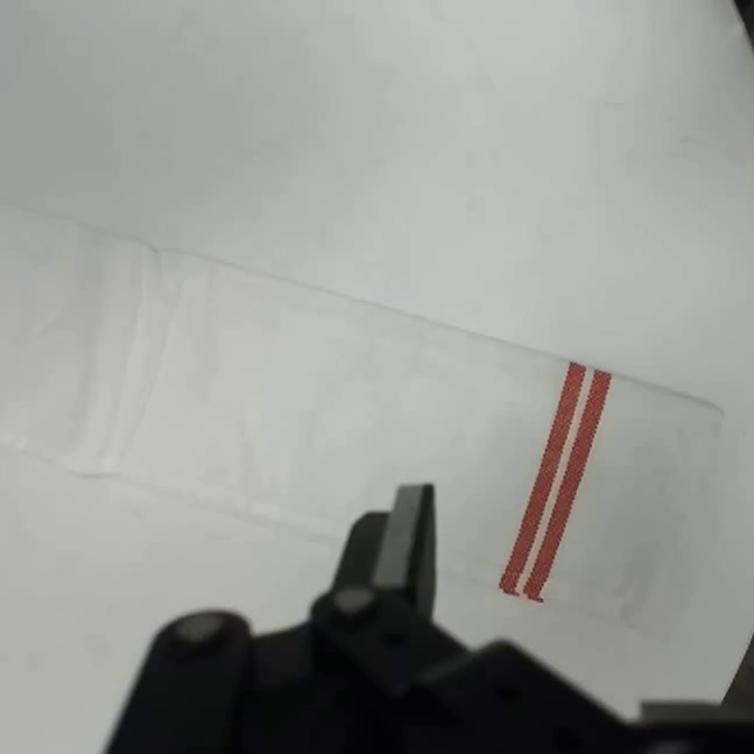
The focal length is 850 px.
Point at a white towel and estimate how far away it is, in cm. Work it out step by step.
Location: (201, 380)
Opposite edges: (195, 497), (258, 275)
Apparent size = sqrt((258 - 195)^2 + (497 - 275)^2) = 231 px
Real size: about 13.9 cm
Distance = focal length * real size / apparent size = 850 * 13.9 / 231 = 51.1 cm
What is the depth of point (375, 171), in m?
0.48
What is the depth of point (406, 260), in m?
0.48
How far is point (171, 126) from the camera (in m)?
0.49
